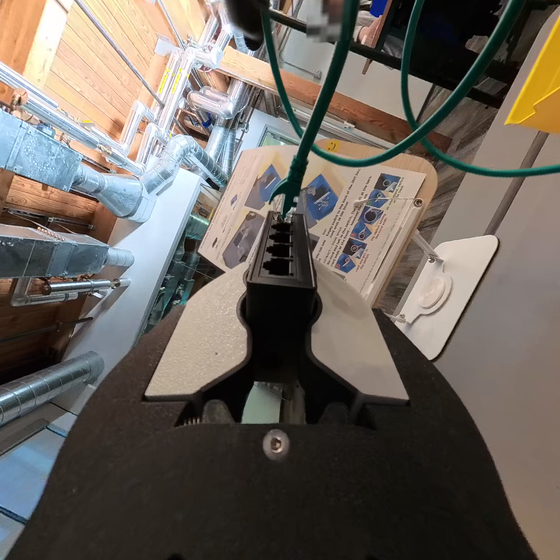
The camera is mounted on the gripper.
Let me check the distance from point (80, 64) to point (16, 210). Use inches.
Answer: 55.2in.
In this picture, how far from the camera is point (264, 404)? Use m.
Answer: 4.638m.
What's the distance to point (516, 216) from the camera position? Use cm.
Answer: 34.5cm.
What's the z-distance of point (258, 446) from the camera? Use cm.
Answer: 4.9cm.
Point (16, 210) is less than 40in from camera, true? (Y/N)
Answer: N.
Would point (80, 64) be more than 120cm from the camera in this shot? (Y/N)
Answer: Y.
